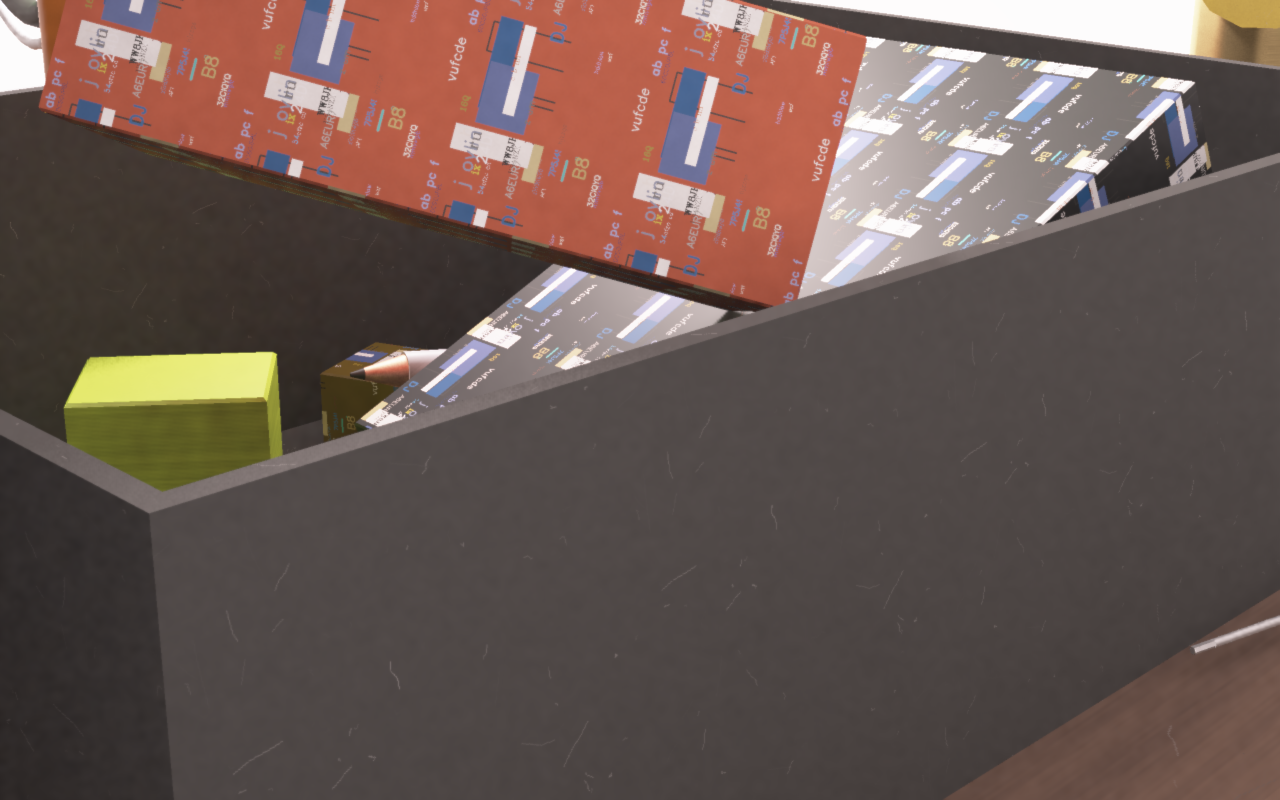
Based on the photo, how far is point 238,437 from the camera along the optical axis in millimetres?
685

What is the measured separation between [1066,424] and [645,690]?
18.1 cm

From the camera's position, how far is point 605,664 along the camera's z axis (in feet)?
1.459

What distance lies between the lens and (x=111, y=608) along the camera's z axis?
36.3 centimetres

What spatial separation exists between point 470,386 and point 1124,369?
247 mm

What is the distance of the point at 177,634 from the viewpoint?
354 mm

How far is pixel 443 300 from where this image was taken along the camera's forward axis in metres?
0.905

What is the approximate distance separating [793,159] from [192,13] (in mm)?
171

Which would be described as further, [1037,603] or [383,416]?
[383,416]

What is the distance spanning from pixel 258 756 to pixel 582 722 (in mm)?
92

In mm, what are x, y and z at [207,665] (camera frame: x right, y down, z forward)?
(-82, 51, 361)

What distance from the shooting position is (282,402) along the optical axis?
851 millimetres

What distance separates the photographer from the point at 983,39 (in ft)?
2.946

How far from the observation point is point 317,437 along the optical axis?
2.782 ft

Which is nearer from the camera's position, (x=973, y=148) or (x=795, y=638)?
(x=795, y=638)

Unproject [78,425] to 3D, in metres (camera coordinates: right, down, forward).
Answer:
(-0.200, 0.009, 0.676)

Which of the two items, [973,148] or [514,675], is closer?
[514,675]
